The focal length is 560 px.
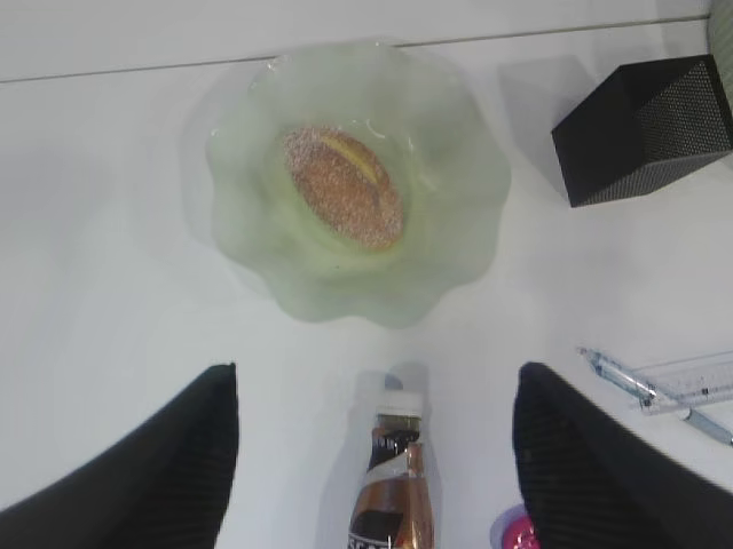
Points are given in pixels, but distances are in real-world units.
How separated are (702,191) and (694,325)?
0.117m

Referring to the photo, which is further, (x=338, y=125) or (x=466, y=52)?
(x=466, y=52)

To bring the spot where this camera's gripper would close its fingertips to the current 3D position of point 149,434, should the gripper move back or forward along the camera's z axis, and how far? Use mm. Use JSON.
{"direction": "back", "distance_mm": 32}

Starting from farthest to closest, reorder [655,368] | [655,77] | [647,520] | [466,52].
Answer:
[466,52] > [655,368] > [655,77] > [647,520]

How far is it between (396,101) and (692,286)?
11.34 inches

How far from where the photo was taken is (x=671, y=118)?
1.407 ft

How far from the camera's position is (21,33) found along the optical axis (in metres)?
0.449

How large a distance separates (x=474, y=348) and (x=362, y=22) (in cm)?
29.0

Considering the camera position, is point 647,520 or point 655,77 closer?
point 647,520

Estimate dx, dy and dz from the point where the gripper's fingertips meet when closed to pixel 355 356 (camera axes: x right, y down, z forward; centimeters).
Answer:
(-1.1, 4.5, 30.9)

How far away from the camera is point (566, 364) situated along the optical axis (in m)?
0.447

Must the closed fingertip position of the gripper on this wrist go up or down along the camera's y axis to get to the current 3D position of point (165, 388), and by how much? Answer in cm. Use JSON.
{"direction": "down", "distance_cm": 6.4}

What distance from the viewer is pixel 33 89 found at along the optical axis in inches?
17.39

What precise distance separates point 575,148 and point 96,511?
17.56 inches

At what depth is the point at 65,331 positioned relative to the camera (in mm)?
411

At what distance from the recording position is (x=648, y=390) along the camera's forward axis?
0.442 metres

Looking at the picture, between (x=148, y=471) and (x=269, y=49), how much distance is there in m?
0.443

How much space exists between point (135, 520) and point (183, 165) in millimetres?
406

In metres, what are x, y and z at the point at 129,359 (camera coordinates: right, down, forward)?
(-0.173, 0.075, 0.412)

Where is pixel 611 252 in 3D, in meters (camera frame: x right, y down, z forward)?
(0.202, -0.003, 0.469)

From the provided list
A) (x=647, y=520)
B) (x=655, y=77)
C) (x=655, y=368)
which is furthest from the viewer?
(x=655, y=368)

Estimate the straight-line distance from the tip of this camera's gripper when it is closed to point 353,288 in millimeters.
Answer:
307

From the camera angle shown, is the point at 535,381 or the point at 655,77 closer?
the point at 535,381

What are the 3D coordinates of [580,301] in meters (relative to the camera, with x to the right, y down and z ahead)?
(0.172, 0.037, 0.458)

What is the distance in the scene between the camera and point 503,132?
0.480 m

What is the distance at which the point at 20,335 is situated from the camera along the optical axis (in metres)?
0.407

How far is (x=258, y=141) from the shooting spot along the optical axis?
423 millimetres
